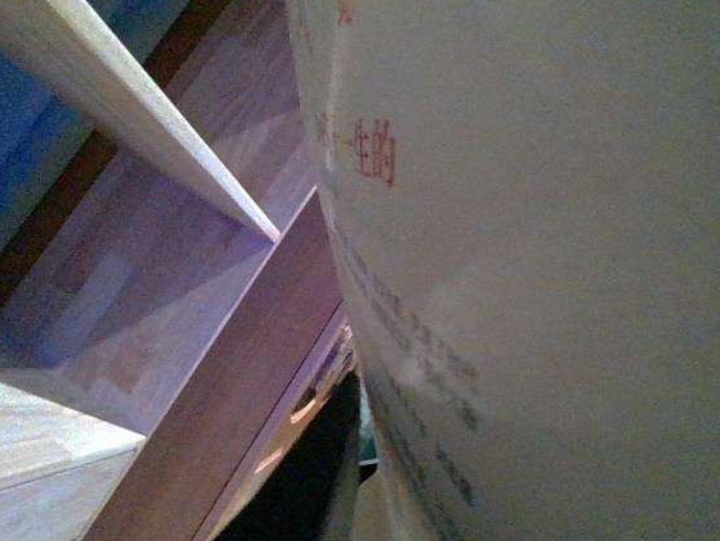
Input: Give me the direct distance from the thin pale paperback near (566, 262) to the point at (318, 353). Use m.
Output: about 0.727 meters
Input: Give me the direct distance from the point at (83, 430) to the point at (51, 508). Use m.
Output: about 0.086 meters
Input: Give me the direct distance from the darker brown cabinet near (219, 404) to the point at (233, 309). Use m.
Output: about 0.152 meters
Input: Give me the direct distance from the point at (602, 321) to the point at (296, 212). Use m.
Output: about 0.692 meters
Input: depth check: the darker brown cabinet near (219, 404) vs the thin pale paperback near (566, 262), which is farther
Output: the darker brown cabinet
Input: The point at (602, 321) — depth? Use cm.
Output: about 5.6 centimeters
